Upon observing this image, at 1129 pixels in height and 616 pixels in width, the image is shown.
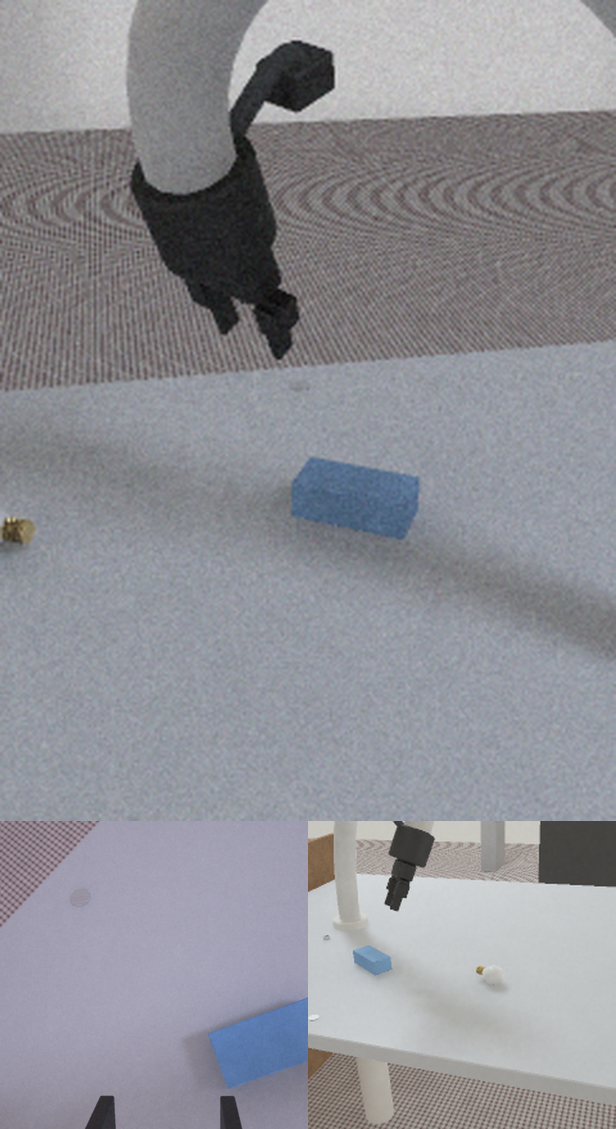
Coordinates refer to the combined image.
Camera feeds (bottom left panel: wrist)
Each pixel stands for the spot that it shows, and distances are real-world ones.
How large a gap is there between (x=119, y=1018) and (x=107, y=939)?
0.236 ft

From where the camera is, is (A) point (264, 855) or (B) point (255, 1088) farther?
(A) point (264, 855)

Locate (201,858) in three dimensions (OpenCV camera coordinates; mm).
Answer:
(43, -106, 337)

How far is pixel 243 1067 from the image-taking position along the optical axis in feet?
0.829

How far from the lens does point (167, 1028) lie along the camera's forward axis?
0.987 feet

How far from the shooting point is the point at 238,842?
0.334 meters

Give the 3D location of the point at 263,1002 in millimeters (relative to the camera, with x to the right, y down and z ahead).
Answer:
(86, 22, 291)

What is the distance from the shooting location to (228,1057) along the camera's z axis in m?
0.256

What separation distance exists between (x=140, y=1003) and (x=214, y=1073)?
3.24 inches

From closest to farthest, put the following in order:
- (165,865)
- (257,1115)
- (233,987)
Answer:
(257,1115) < (233,987) < (165,865)

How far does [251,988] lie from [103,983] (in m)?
0.124

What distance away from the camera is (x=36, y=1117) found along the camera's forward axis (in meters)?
0.302

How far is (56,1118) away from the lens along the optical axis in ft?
0.981

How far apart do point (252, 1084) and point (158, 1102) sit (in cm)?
7.3

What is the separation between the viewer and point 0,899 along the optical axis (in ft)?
3.819

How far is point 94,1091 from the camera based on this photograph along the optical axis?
0.980ft

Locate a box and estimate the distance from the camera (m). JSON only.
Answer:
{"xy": [276, 1041], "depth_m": 0.253}

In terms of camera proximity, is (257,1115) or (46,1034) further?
(46,1034)
